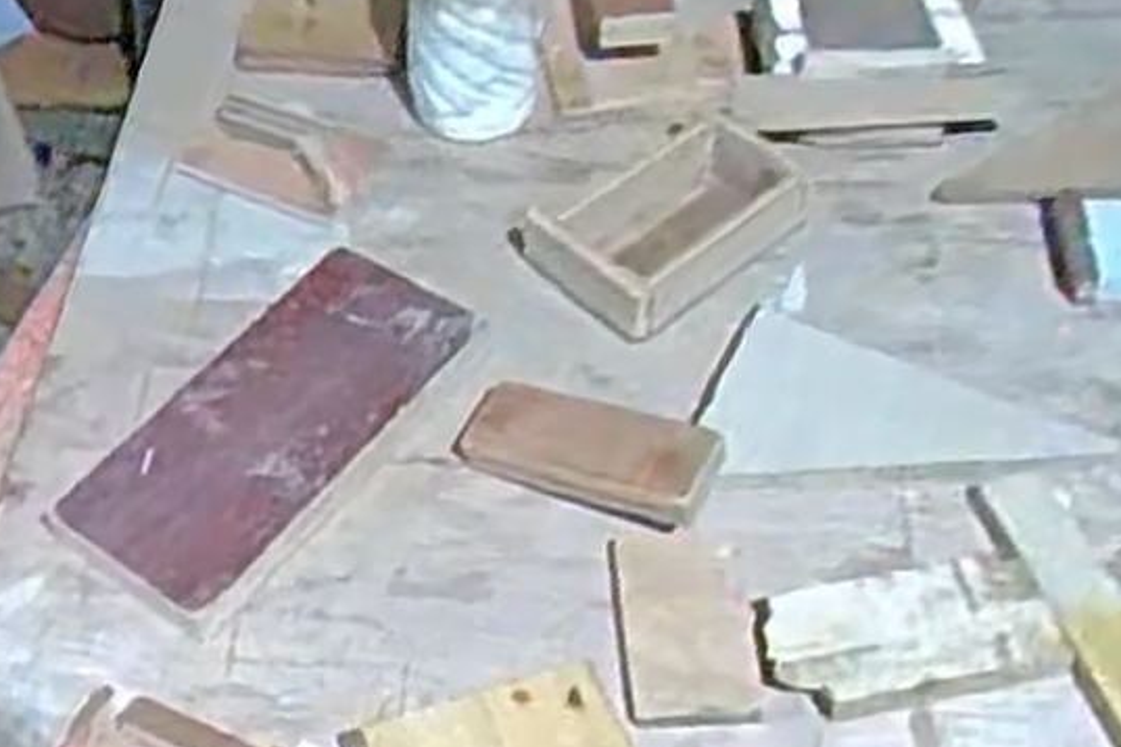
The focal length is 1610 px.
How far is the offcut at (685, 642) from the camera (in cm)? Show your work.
Opposite edges: (685, 537), (685, 725)
Real size: about 7.3 cm
Size in the image = 725 - 537 = 188 px
Distance = focal length * real size / size in the image = 1610 * 7.3 / 188 = 62.5 cm
